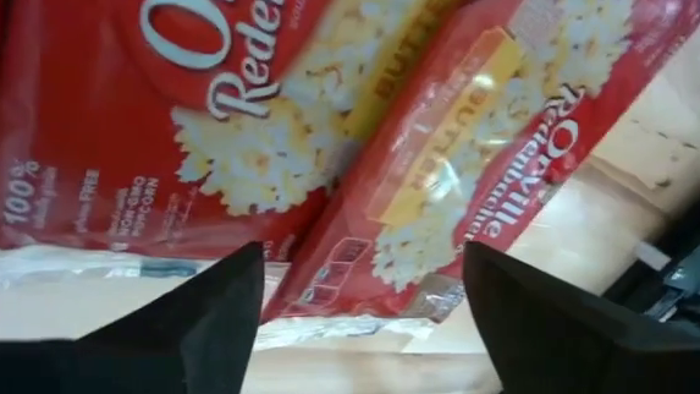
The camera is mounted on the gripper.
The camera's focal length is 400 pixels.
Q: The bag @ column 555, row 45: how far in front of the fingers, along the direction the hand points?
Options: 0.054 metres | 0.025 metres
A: 0.025 metres
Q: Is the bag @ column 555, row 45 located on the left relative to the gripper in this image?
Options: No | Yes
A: No
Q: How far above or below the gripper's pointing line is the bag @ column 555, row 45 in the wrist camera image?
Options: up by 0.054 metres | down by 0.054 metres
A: up by 0.054 metres
